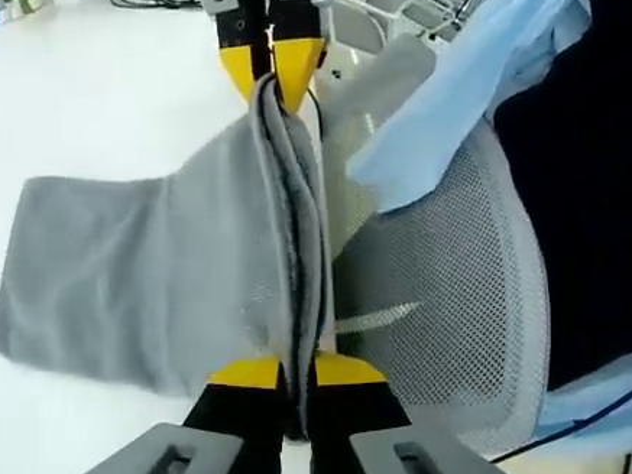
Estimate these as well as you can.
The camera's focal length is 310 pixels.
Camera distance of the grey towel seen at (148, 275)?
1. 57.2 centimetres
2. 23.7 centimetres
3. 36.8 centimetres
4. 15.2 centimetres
2. 23.7 centimetres

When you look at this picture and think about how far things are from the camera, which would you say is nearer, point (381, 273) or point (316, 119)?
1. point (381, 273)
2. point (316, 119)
1. point (381, 273)

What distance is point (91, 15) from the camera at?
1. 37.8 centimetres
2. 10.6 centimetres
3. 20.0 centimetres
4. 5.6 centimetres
1. 37.8 centimetres

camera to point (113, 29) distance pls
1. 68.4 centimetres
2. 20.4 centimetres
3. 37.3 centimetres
3. 37.3 centimetres

